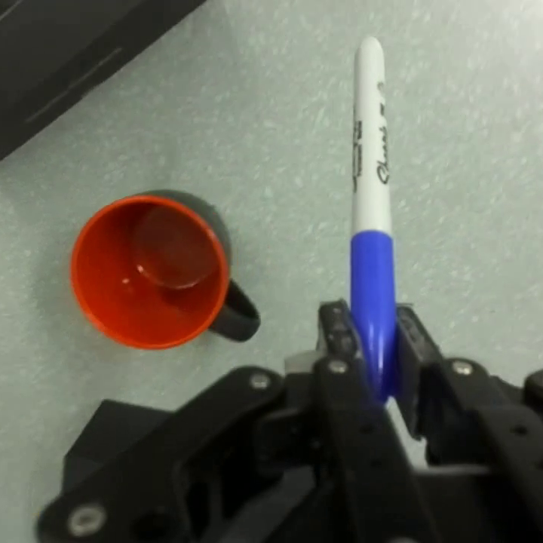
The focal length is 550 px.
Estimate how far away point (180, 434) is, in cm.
10.3
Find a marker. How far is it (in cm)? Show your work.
Position in the image: (372, 255)
Edge pixels: (353, 219), (391, 218)
Span in pixels = √((391 - 353)² + (219 - 218)²) = 38 px
Physical span ≈ 1.2 cm
Distance = focal length · physical span / span in pixels = 550 · 1.2 / 38 = 17.4 cm
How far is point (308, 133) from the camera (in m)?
0.366
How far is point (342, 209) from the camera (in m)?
0.378
